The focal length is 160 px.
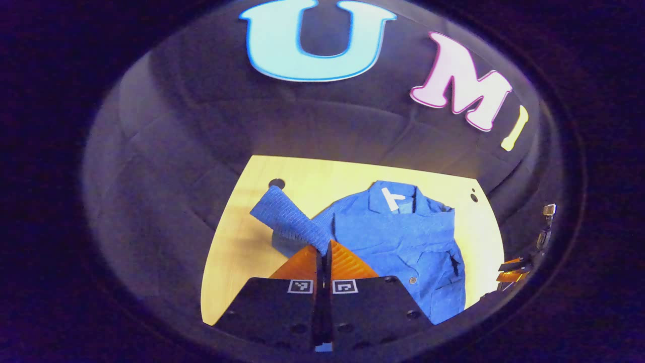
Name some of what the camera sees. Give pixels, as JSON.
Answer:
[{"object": "blue jacket", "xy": [398, 242]}, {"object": "table", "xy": [242, 252]}]

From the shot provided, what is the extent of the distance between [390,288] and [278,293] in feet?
0.195

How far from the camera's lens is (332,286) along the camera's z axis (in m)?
0.072

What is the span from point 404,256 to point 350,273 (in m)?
0.399

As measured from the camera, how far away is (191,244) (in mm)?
458

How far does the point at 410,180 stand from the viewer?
0.574 m

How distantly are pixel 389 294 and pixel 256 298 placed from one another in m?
0.068

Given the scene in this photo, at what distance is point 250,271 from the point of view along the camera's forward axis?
0.347 metres

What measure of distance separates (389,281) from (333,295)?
34mm

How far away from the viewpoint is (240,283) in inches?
12.64

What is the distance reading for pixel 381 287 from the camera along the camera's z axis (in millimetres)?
67

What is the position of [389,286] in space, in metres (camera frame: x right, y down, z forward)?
(0.037, 0.063, 0.066)

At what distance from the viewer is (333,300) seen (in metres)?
0.060

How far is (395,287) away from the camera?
64mm

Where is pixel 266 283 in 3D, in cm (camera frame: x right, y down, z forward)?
(-3.2, 6.4, 7.3)
